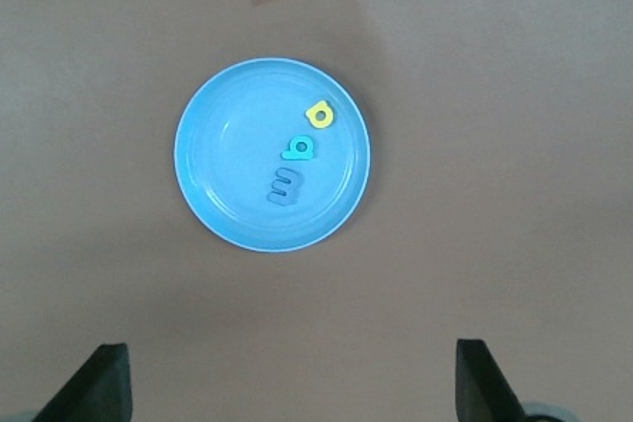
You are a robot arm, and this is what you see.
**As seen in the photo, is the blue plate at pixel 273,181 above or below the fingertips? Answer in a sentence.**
In the photo, the blue plate at pixel 273,181 is above the fingertips.

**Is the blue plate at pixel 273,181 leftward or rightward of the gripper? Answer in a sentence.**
Measured against the claw, the blue plate at pixel 273,181 lies left.

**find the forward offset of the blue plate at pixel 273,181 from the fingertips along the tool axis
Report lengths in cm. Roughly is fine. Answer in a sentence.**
The approach depth from the fingertips to the blue plate at pixel 273,181 is about 41 centimetres.

